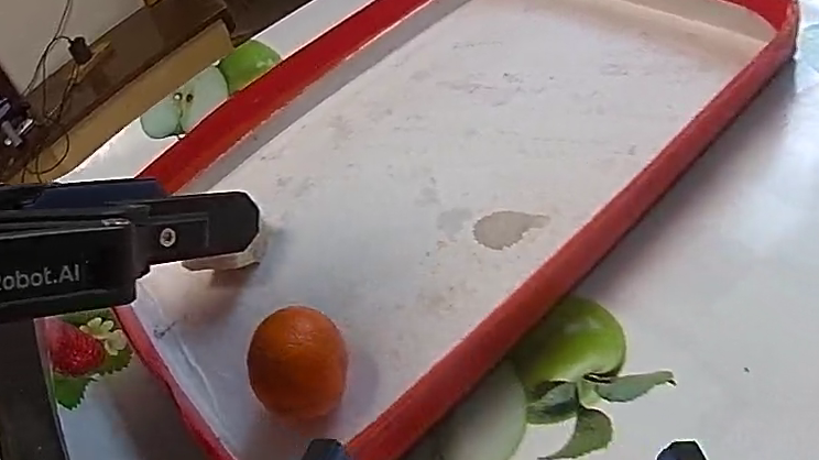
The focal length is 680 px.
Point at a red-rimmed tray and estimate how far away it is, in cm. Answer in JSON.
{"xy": [455, 151], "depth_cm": 29.3}
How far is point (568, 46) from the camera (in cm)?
32.7
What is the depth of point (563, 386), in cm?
21.1
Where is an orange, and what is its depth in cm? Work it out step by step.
Pixel: (295, 349)
Edge pixels: (297, 306), (297, 418)
Span in the image = 418 - 306 = 112 px
Actual span ≈ 3.5 cm
Depth = focal length · actual span / span in the image = 680 · 3.5 / 112 = 21.2 cm
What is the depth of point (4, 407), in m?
0.219
